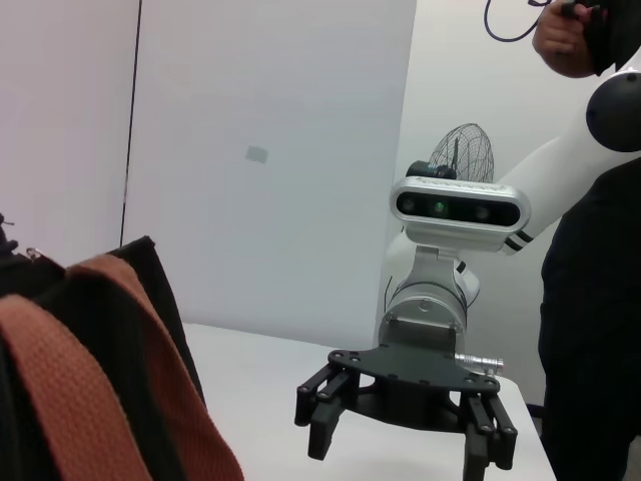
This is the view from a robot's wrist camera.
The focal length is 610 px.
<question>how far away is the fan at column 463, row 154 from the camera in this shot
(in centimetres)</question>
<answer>263.7 centimetres</answer>
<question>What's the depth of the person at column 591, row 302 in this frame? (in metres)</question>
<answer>1.026 metres</answer>
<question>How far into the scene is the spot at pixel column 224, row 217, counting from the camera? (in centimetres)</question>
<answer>89.9 centimetres</answer>
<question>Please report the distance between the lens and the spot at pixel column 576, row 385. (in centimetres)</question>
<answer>107.9 centimetres</answer>
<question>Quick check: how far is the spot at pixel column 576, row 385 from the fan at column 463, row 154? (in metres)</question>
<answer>1.690 metres</answer>
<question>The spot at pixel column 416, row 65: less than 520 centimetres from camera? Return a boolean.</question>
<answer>True</answer>
